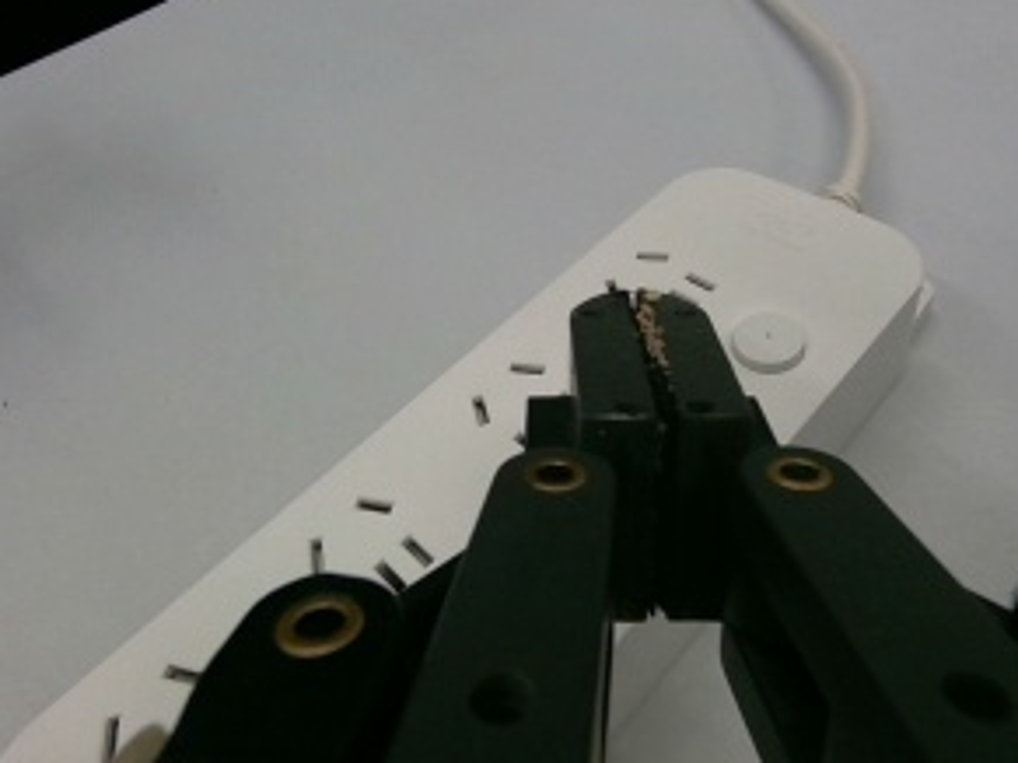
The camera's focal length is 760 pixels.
the round button width, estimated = 1.5 cm
measured depth of the round button = 16.1 cm
